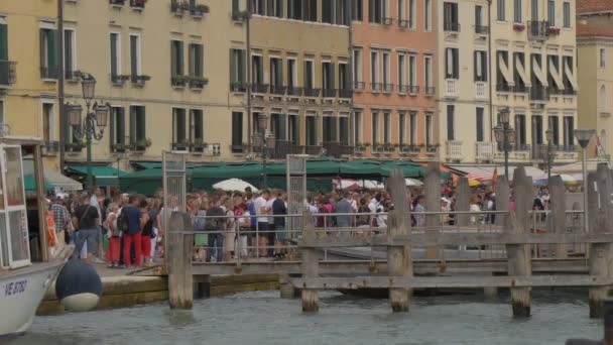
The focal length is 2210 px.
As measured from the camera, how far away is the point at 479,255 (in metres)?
34.8

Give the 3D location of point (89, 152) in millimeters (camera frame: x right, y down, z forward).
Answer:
(-4493, -407, 45625)

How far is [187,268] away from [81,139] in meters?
24.9

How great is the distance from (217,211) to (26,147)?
30.3 ft

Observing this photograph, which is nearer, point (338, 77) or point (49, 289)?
point (49, 289)

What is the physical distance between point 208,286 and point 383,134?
41.9 meters

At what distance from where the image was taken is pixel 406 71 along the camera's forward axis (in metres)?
79.9

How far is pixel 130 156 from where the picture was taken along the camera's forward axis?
62656 mm

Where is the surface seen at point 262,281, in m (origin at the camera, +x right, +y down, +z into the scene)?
(-0.78, 1.95, 39.38)

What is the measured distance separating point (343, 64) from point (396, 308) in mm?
43067

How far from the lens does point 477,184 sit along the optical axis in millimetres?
66812

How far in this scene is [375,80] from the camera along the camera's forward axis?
77.5 m

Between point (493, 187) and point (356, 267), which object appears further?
point (493, 187)

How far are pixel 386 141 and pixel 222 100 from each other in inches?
444

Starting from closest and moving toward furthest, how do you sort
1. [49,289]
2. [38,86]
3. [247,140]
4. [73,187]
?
[49,289] → [73,187] → [38,86] → [247,140]

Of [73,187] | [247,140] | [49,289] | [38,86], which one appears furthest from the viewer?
[247,140]

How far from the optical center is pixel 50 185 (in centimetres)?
4700

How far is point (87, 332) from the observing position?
31469mm

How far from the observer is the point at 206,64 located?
67.4 metres

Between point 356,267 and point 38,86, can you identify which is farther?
point 38,86

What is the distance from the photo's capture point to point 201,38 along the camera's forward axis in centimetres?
6700

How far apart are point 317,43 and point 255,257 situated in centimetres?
3807

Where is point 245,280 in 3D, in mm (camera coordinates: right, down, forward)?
(-1070, 1900, 38688)
